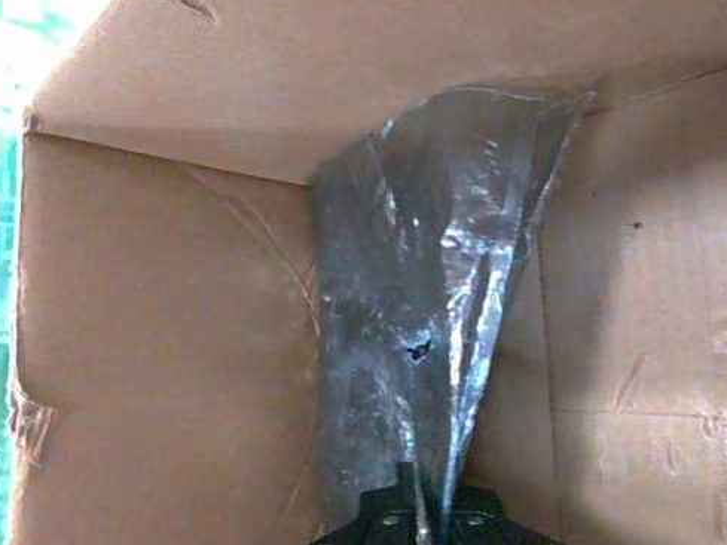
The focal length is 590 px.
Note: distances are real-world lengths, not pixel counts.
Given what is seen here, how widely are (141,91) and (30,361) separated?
0.340 feet

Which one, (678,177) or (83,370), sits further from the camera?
(83,370)

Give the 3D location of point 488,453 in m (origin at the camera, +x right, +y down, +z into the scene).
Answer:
(0.054, 0.079, 0.250)

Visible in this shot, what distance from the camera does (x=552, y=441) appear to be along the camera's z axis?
22.8 centimetres

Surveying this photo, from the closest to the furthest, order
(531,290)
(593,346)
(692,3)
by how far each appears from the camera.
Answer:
(692,3) < (593,346) < (531,290)

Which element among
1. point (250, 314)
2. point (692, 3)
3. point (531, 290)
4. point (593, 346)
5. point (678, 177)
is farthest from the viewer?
point (250, 314)

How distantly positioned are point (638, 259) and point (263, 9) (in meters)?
0.15

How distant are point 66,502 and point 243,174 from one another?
6.04 inches

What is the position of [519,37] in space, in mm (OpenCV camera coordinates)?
(46, -69, 167)

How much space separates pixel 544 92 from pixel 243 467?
0.661ft

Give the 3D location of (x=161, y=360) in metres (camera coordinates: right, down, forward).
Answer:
(-0.083, 0.036, 0.246)

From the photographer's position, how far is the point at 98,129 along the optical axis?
0.23 metres

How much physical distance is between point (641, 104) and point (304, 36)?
0.12m

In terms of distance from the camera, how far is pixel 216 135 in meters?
0.23

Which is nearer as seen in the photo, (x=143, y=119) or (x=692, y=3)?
(x=692, y=3)

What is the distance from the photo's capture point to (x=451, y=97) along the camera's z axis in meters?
0.20

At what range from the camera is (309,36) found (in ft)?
0.55

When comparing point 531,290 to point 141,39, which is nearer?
point 141,39

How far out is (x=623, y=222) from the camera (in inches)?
8.27

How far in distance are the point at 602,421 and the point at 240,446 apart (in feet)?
0.51

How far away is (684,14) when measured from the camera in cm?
15.5

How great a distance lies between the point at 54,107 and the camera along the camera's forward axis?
0.21m

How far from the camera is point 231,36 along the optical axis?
0.17 metres
